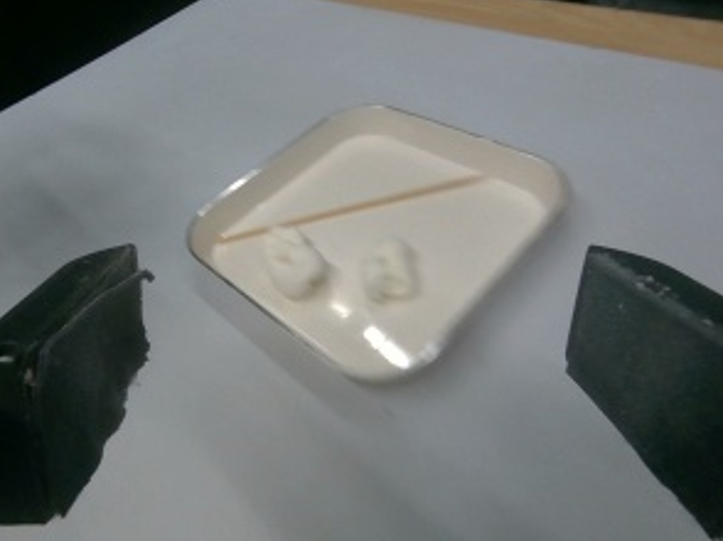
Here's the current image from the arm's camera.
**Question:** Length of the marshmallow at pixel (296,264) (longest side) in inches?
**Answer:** 1.4

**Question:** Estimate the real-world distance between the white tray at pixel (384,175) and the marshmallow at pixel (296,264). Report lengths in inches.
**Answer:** 3.3

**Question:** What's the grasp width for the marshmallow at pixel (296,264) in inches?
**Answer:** 1.0

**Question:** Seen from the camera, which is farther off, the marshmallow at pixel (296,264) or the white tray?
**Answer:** white tray

